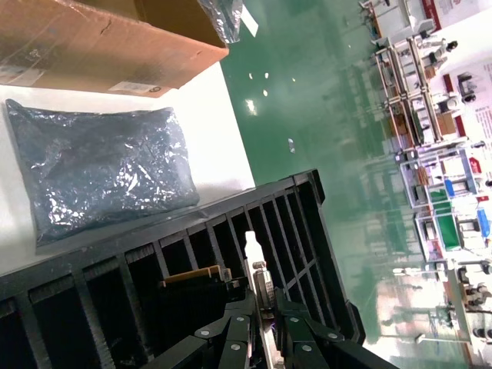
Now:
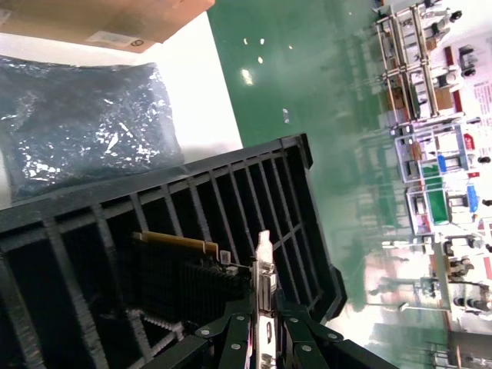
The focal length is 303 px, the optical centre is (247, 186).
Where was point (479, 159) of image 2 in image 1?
[487, 183]
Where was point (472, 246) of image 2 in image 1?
[487, 272]
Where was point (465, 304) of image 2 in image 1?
[486, 335]
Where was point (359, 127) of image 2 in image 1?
[363, 153]
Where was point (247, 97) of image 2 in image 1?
[253, 127]
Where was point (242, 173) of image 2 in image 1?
[257, 211]
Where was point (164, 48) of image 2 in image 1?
[179, 93]
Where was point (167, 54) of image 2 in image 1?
[182, 98]
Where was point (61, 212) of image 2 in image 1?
[89, 263]
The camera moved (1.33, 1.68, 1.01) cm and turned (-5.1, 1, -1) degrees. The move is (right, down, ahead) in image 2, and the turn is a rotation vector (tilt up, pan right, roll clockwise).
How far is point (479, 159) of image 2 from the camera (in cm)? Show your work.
Same point in image 1: (487, 183)
Lens distortion: small
Without the rotation = (487, 183) rotated by (5.1, -1, 1) degrees = (480, 160)
Disparity in x = 480 - 479 = 1 px, too small to triangulate
Depth ≈ 561.9 cm
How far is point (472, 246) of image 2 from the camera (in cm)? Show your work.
Same point in image 1: (487, 272)
Lens distortion: small
Without the rotation = (487, 272) rotated by (5.1, -1, 1) degrees = (472, 247)
Disparity in y = 247 - 246 = 1 px, too small to triangulate
Depth ≈ 580.3 cm
